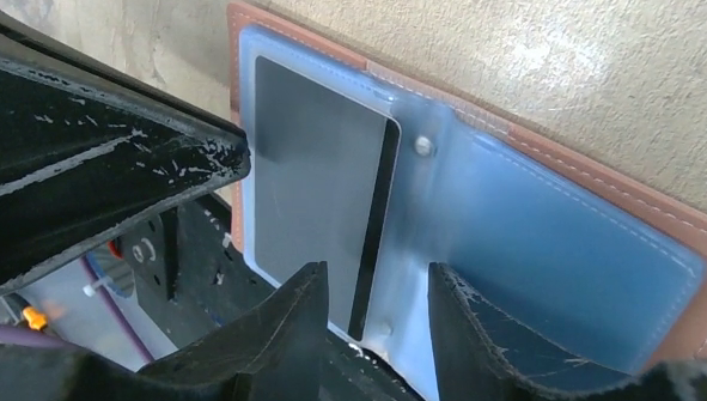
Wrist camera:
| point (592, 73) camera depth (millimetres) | 102 |
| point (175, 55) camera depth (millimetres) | 211 |
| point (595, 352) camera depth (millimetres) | 119 |
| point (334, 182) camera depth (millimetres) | 156 |
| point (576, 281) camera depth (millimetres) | 117 |
